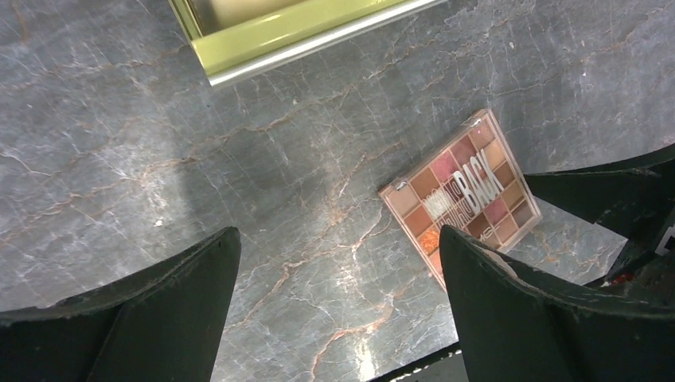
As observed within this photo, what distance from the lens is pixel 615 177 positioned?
21.2cm

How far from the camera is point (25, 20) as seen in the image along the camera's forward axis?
0.531 ft

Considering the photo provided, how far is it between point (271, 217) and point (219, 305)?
0.096 meters

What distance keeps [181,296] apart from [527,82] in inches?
10.87

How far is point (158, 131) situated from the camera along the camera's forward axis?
0.615 feet

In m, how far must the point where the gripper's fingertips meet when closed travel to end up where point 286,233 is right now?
0.080

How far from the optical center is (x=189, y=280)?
10.0cm

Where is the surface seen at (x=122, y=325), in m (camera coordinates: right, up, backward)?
(-0.045, -0.027, -0.069)

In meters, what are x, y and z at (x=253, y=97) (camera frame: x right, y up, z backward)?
(-0.052, 0.055, -0.201)

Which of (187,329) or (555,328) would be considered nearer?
(555,328)

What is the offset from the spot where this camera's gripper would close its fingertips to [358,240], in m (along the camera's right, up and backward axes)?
(0.013, -0.015, -0.089)

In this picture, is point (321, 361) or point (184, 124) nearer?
point (184, 124)

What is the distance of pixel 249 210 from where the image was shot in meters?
0.211

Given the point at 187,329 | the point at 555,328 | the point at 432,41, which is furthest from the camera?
the point at 432,41

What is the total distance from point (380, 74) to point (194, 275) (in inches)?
6.78

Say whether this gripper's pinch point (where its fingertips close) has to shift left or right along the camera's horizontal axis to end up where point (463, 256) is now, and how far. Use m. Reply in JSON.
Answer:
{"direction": "right", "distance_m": 0.044}

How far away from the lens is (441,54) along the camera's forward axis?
235mm

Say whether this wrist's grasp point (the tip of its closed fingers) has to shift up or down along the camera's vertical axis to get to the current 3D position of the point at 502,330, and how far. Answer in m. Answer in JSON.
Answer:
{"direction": "down", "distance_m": 0.018}

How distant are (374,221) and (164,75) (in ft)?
0.509

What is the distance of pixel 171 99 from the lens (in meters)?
0.187

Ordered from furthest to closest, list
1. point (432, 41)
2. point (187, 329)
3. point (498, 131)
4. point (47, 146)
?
point (498, 131), point (432, 41), point (47, 146), point (187, 329)

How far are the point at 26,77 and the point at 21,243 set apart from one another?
8.4 centimetres

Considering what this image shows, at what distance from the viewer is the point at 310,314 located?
236 millimetres

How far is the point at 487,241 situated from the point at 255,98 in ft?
0.656

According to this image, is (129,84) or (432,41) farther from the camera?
(432,41)

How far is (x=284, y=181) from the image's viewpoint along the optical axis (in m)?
0.215

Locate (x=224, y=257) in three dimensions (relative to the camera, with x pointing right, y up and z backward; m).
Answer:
(-0.044, -0.024, -0.128)
